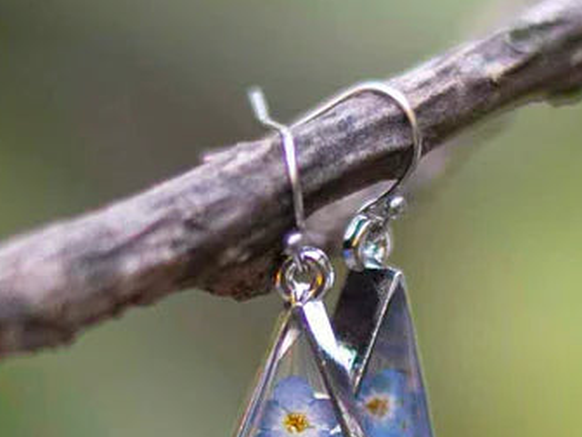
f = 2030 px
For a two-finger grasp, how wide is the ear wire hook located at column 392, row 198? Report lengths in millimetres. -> roughly 10 mm
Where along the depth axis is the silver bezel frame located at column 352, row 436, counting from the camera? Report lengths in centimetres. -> 15.1 cm, roughly.
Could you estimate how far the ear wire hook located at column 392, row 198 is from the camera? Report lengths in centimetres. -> Roughly 15.5 cm.
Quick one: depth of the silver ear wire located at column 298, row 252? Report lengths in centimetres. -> Estimated at 14.3 cm.
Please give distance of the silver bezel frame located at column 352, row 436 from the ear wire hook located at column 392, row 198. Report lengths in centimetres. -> Somewhere around 1.9 cm.
